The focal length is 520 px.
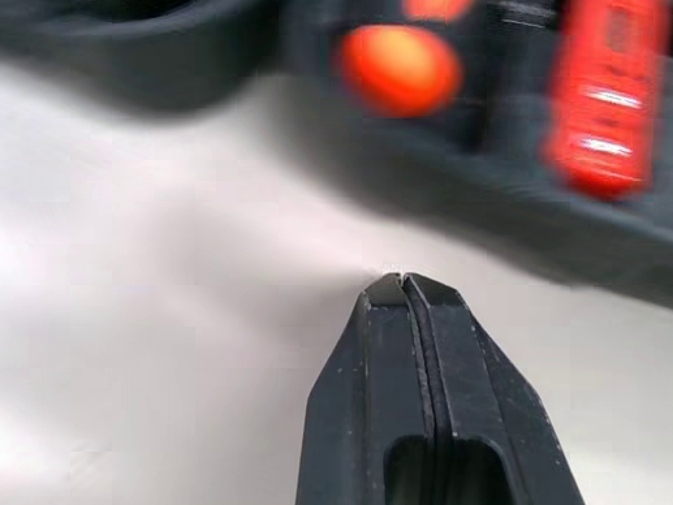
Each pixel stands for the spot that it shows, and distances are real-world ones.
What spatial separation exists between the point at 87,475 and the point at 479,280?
8.2cm

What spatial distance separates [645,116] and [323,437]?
0.302ft

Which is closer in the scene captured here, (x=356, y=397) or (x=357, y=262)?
(x=356, y=397)

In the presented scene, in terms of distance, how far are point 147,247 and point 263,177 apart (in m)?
0.028

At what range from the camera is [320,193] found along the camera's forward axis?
0.111 m

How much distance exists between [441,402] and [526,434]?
0.035 ft

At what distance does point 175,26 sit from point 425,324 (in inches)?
2.95

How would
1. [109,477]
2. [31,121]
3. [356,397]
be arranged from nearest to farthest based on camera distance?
[356,397] → [109,477] → [31,121]

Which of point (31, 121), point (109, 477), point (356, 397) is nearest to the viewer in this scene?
point (356, 397)

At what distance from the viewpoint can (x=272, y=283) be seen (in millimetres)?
104

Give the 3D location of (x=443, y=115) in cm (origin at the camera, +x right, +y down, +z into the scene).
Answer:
(2.2, -2.8, 10.4)

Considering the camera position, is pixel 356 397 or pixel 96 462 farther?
pixel 96 462

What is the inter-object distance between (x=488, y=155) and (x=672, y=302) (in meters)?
0.050

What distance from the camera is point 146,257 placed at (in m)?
0.105

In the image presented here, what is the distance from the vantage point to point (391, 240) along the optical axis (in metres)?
0.108

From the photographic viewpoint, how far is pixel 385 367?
2.60 inches

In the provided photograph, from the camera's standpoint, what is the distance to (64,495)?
9.1cm

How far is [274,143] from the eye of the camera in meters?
0.115

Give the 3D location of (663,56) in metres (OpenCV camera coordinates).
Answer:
(0.073, -0.044, 0.111)

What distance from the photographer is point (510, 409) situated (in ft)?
0.204

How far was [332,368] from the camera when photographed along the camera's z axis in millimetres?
71

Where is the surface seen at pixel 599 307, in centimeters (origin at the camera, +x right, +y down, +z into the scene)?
(5.4, 1.1, 10.1)
